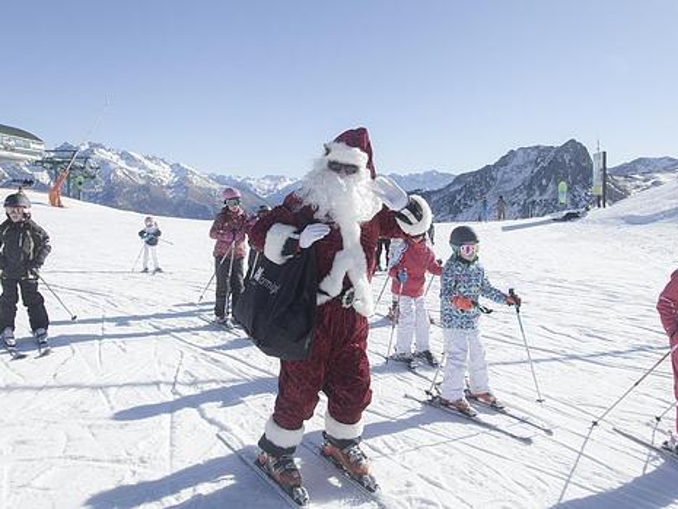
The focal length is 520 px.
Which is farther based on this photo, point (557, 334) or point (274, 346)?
point (557, 334)

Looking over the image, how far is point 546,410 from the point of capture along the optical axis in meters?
5.39

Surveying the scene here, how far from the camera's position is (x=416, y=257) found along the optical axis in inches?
266

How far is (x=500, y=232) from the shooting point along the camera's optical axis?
2751 centimetres

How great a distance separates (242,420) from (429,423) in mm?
1718

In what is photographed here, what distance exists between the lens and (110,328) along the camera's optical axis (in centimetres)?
819

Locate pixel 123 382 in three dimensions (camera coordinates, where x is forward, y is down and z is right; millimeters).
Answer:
(5641, 1393, -2342)

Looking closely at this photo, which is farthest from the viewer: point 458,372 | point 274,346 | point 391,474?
point 458,372

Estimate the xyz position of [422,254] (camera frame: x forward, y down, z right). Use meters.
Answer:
(6.72, 0.00, 1.07)

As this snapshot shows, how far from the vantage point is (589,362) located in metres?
7.23

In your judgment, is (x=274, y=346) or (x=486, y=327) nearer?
(x=274, y=346)

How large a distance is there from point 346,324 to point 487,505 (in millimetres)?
1557

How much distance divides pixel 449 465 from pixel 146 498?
2213 mm

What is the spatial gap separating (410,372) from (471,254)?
6.57 feet

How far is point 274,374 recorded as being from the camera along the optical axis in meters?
6.16

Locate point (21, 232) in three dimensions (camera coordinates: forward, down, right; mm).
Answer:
(6477, -272, -3968)

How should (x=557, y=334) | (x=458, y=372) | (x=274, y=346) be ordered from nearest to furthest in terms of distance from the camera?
(x=274, y=346) < (x=458, y=372) < (x=557, y=334)

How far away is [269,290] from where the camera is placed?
3.32 metres

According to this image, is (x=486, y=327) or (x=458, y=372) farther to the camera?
(x=486, y=327)

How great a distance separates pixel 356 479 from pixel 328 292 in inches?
53.7

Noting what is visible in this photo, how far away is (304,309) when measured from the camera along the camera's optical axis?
10.7ft

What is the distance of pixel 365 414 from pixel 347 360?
165 cm

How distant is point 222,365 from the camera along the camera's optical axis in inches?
254
